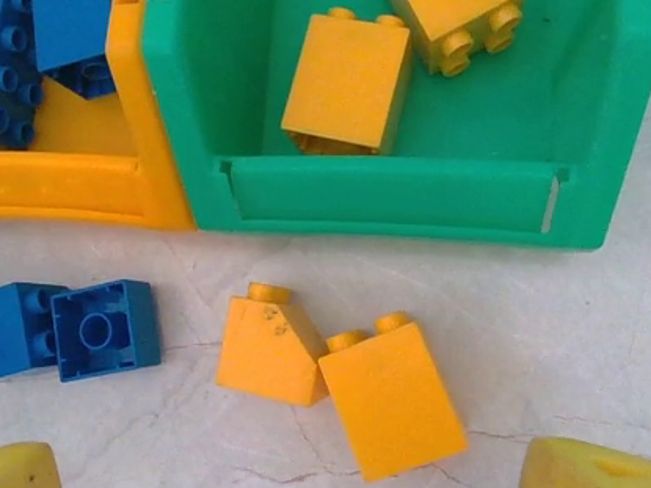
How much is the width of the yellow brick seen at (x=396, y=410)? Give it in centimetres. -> Roughly 3.1 centimetres.
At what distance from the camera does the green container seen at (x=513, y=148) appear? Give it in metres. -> Roughly 0.203 metres.
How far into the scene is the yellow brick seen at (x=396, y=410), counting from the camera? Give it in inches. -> Roughly 7.0 inches.
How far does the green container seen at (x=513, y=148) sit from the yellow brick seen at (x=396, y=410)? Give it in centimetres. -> Roughly 9.4 centimetres.
